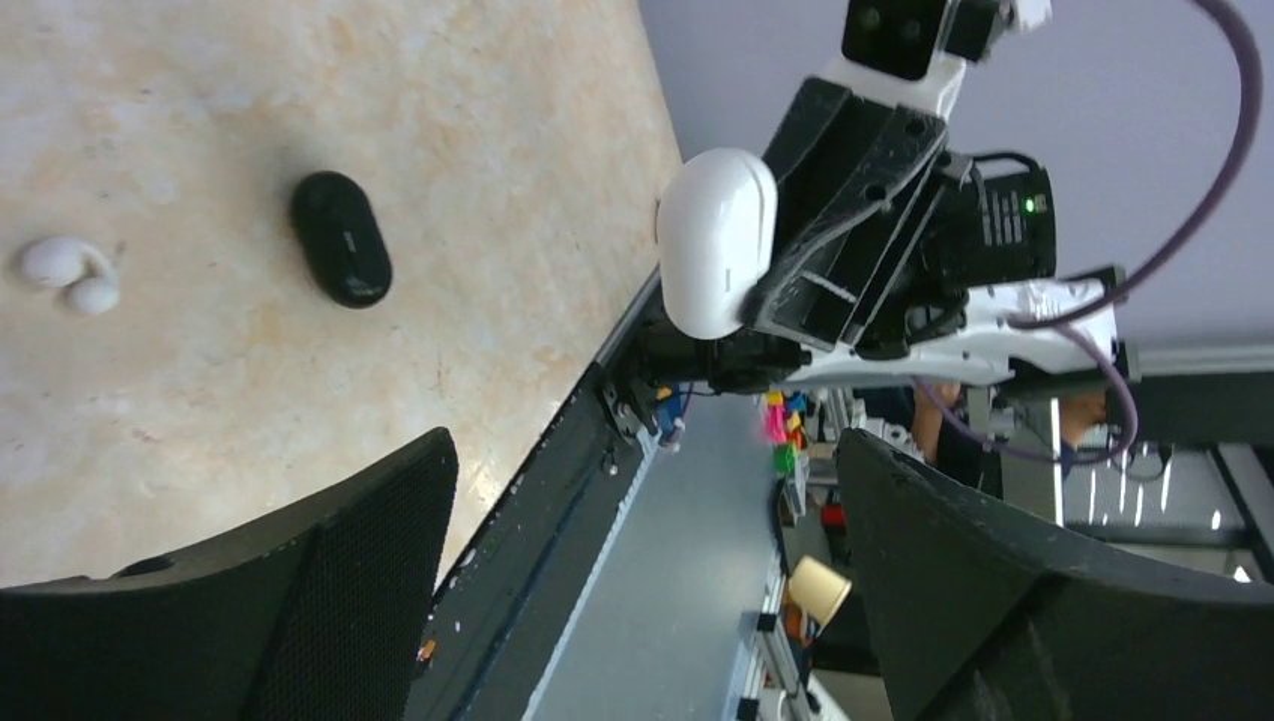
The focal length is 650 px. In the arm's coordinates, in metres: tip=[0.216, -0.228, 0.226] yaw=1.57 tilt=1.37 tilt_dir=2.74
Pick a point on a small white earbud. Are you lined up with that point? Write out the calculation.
Small white earbud: at (63, 259)
Spot straight below the gripper: (152, 474)
Offset right in the picture ~ -0.045 m
Offset up in the picture ~ 0.070 m
Picture right, in the arm's axes = (cos(yaw), sin(yaw)) = (cos(1.57), sin(1.57)) = (0.001, 1.000)
Picture up, in the arm's axes = (-sin(yaw), cos(yaw)) = (-1.000, 0.001)
Move = offset right * picture right + offset up * picture up = -0.045 * (0.001, 1.000) + 0.070 * (-1.000, 0.001) = (-0.070, -0.045) m
Target = tip + move = (0.216, -0.228) + (-0.070, -0.045) = (0.146, -0.273) m
Distance to move = sqrt((-0.070)**2 + (-0.045)**2) = 0.083 m
Lined up (within 0.02 m)? 0.083 >= 0.02, so no
